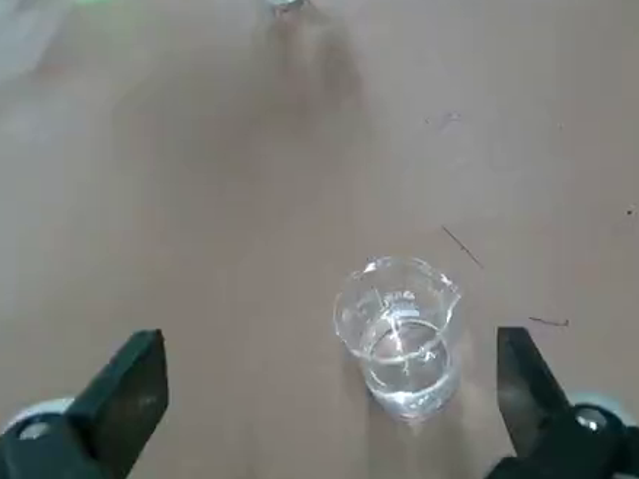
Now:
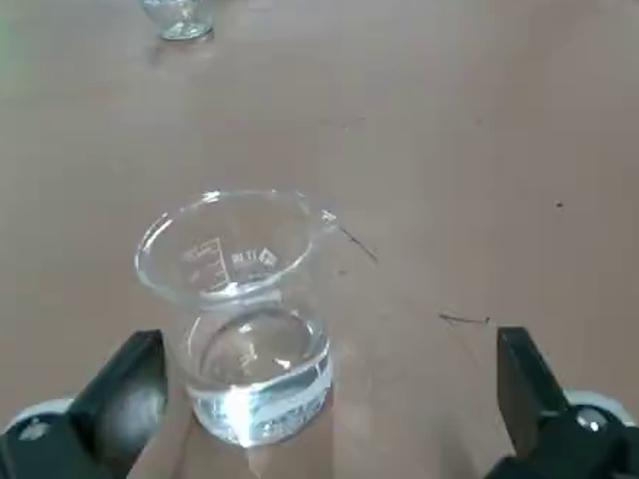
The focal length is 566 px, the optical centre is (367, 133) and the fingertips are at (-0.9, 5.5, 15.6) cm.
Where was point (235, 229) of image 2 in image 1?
[386, 279]
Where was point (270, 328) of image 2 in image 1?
[413, 333]
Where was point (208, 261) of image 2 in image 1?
[370, 301]
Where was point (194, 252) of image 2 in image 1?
[362, 301]
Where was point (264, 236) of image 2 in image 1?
[406, 283]
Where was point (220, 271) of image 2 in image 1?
[378, 305]
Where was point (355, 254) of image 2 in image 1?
[465, 260]
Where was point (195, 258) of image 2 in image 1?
[363, 303]
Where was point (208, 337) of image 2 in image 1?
[374, 338]
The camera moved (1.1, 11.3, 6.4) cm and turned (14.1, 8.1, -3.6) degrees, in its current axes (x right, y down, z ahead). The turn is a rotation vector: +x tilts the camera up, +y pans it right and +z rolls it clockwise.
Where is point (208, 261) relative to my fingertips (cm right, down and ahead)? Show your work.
In image 1: (370, 301)
Lens distortion: small
Corrected for the turn = (370, 301) rotated by (-14.1, -8.1, 3.6) degrees = (268, 468)
Shift in y = 468 − 261 = 207 px
Pixels from centre = 468 − 133 = 335 px
Depth = (focal length × move down − pixels from centre × move ahead) / shift = (566 × 11.3 − 335 × 6.4) / 207 = (6395.8 − 2144) / 207 = 4251.8 / 207 = 20.5 cm
Right of the camera = (x − centre x) × depth / focal length = (208 − 367) × 20.5 / 566 = -5.8 cm
Down from the camera = (y − centre y) × depth / focal length = (261 − 133) × 20.5 / 566 = 4.6 cm
Offset = (right, down, depth) − fingertips = (-5.8, 4.6, 20.5) − (-0.9, 5.5, 15.6) = (-4.9, -0.9, 4.9) cm
Between the fingers? no
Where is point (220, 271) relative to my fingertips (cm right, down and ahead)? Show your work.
In image 1: (378, 305)
Lens distortion: small
Corrected for the turn = (378, 305) rotated by (-14.1, -8.1, 3.6) degrees = (277, 474)
Shift in y = 474 − 271 = 203 px
Pixels from centre = 474 − 133 = 341 px
Depth = (focal length × move down − pixels from centre × move ahead) / shift = (566 × 11.3 − 341 × 6.4) / 203 = (6395.8 − 2182.4) / 203 = 4213.4 / 203 = 20.8 cm
Right of the camera = (x − centre x) × depth / focal length = (220 − 367) × 20.8 / 566 = -5.4 cm
Down from the camera = (y − centre y) × depth / focal length = (271 − 133) × 20.8 / 566 = 5.1 cm
Offset = (right, down, depth) − fingertips = (-5.4, 5.1, 20.8) − (-0.9, 5.5, 15.6) = (-4.5, -0.4, 5.2) cm
Between the fingers? no
